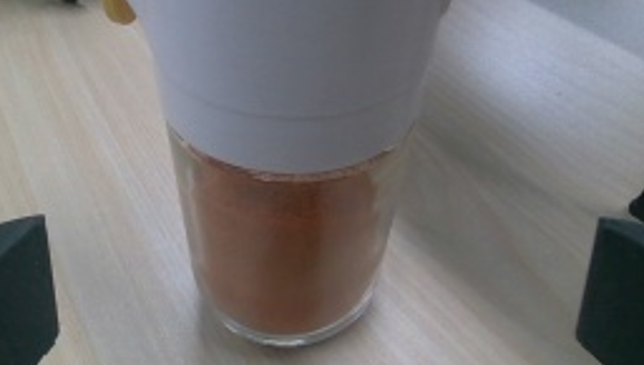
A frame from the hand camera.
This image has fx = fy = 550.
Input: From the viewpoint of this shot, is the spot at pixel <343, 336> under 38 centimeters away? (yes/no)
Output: Yes
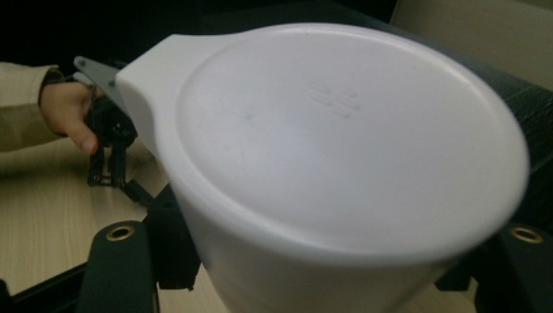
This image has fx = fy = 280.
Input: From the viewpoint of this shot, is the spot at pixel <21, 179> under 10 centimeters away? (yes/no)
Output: No
